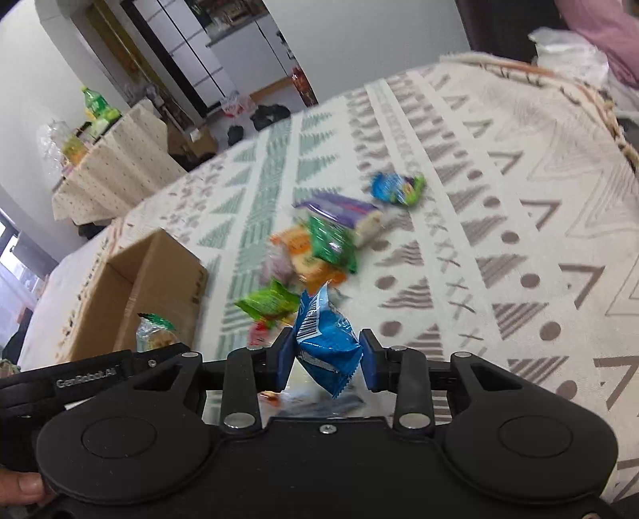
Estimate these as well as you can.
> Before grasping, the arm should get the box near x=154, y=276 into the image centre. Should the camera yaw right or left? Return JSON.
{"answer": "left"}
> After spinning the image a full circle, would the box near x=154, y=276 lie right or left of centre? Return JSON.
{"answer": "left"}
